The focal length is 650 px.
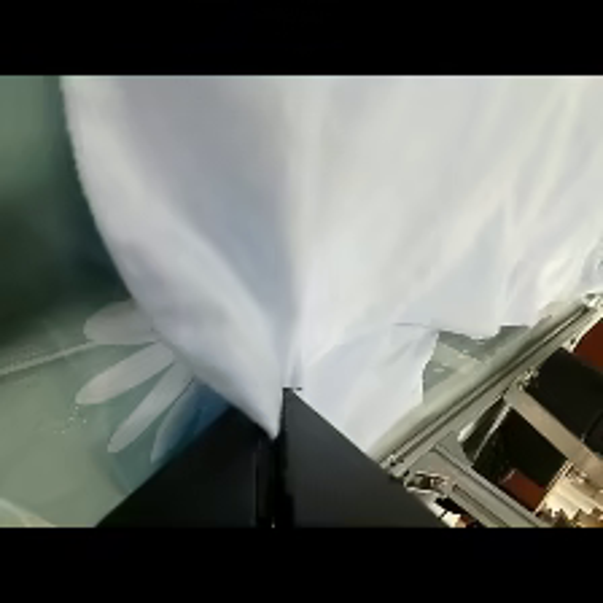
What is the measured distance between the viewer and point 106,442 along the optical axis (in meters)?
0.180

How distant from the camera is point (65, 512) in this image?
0.186 metres

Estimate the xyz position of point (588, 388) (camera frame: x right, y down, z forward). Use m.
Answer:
(0.298, 0.075, 0.628)

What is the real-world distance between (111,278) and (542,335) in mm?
589

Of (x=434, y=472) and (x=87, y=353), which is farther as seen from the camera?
(x=434, y=472)

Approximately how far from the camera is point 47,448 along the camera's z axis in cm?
16.3

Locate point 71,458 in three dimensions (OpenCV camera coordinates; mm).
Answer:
(-56, 39, 172)

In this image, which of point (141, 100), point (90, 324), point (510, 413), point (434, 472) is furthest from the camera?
point (510, 413)

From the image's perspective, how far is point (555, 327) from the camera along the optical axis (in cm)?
68.2

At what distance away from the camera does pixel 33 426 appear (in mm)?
154

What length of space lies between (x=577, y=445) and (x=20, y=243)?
575 millimetres

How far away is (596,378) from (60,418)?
59.8 centimetres

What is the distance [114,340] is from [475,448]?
620 mm

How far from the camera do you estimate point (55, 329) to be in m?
0.141

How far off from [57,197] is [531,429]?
674 mm

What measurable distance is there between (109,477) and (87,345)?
0.189ft

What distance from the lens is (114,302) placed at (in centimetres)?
14.9

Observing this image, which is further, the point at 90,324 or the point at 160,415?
the point at 160,415

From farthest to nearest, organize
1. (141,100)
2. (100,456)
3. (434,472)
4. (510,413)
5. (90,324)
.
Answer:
1. (510,413)
2. (434,472)
3. (100,456)
4. (90,324)
5. (141,100)

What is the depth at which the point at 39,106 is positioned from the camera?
0.110m

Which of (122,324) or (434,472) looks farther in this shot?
(434,472)

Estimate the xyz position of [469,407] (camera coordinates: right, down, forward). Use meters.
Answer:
(0.162, 0.083, 0.555)

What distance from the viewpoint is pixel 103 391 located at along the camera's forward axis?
0.543ft
